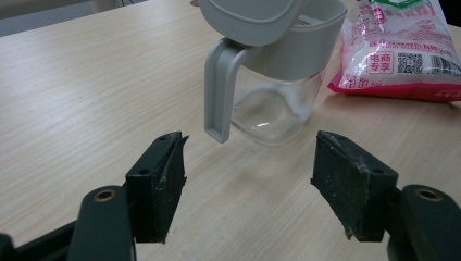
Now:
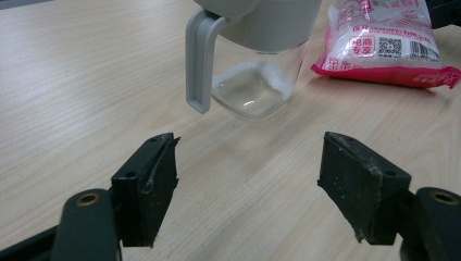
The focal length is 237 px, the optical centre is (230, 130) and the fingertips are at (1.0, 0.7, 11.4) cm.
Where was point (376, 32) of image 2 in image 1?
[394, 47]
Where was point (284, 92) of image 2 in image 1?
[301, 115]
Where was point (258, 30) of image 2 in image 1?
[278, 59]
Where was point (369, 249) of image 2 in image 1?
out of view
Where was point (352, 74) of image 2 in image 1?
[371, 91]
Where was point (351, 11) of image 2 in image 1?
[366, 25]
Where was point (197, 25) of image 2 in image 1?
[217, 56]
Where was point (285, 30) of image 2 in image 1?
[306, 60]
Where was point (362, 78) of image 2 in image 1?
[381, 94]
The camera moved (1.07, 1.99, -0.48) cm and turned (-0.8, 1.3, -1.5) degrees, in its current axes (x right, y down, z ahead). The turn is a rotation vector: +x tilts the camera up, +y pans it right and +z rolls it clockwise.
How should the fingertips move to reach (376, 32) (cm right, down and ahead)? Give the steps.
Same point in image 1: (394, 47)
Lens distortion: small
Corrected for the turn = (394, 47) rotated by (0.8, -1.3, 1.5) degrees = (389, 49)
Parallax in y = 49 - 32 = 17 px
Pixels from centre = 49 - 130 = -81 px
Depth = (focal length × move down - pixels from centre × move ahead) / parallax = (237 × 1.99 - (-81) × (-0.48)) / 17 = (471.63 - 38.88) / 17 = 432.75 / 17 = 25.5 cm
Right of the camera ≈ 15.9 cm
Down from the camera ≈ -10.7 cm
Offset = (right, down, depth) - fingertips = (15.9, -10.7, 25.5) - (1.0, 0.7, 11.4) = (14.9, -11.4, 14.1) cm
Would the fingertips close on that exact spot? no
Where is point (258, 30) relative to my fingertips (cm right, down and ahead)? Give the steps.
Same point in image 1: (278, 59)
Lens distortion: small
Corrected for the turn = (278, 59) rotated by (0.8, -1.3, 1.5) degrees = (274, 57)
Parallax in y = 57 - 30 = 27 px
Pixels from centre = 57 - 130 = -73 px
Depth = (focal length × move down - pixels from centre × move ahead) / parallax = (237 × 1.99 - (-73) × (-0.48)) / 27 = (471.63 - 35.04) / 27 = 436.59 / 27 = 16.2 cm
Right of the camera = (x - centre x) × depth / focal length = (258 - 230) × 16.2 / 237 = 1.9 cm
Down from the camera = (y - centre y) × depth / focal length = (30 - 130) × 16.2 / 237 = -6.8 cm
Offset = (right, down, depth) - fingertips = (1.9, -6.8, 16.2) - (1.0, 0.7, 11.4) = (0.9, -7.5, 4.8) cm
Would the fingertips close on that exact spot? no
